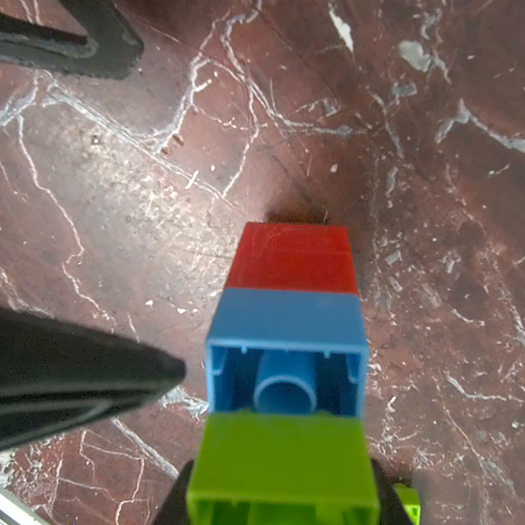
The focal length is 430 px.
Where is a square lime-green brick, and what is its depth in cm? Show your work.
Location: (273, 462)
Edges: (189, 518), (378, 518)
Size in pixels = 378 - 189 = 189 px
Physical size ~ 3.2 cm
Distance from the camera = focal length * physical size / size in pixels = 430 * 3.2 / 189 = 7.3 cm
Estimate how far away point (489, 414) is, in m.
0.207
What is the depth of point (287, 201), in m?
0.180
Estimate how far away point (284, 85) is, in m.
0.165
